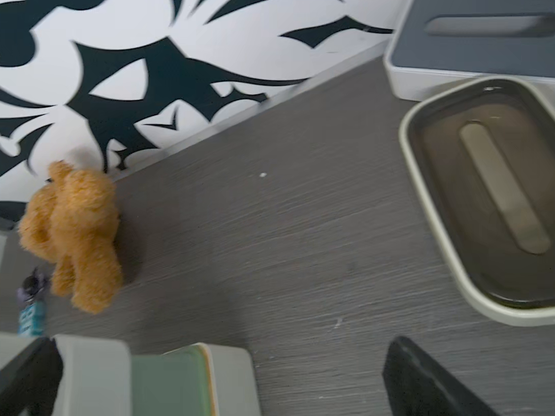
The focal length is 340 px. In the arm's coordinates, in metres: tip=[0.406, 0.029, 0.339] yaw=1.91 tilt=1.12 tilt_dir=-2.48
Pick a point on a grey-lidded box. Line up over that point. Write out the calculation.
Grey-lidded box: pixel (495, 30)
Where the gripper would land: (417, 378)
Gap right in the picture ≈ 0.162 m
Gap up in the picture ≈ 0.290 m
Picture right, in the arm's axes = (cos(yaw), sin(yaw)) = (cos(1.91), sin(1.91)) = (-0.333, 0.943)
Picture up, in the arm's axes = (-sin(yaw), cos(yaw)) = (-0.943, -0.333)
Move = gap right * picture right + gap up * picture up = 0.162 * (-0.333, 0.943) + 0.290 * (-0.943, -0.333) = (-0.327, 0.056) m
New position = tip + move = (0.406, 0.029) + (-0.327, 0.056) = (0.079, 0.085) m
Distance to move = sqrt((-0.327)^2 + 0.056^2) = 0.332 m
Lined up to begin with (within 0.02 m)? 0.332 >= 0.02, so no
